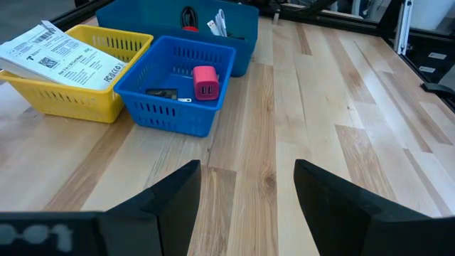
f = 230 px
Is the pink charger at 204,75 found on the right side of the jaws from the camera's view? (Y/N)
N

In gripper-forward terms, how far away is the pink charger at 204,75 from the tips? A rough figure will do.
The pink charger at 204,75 is 22 centimetres ahead.

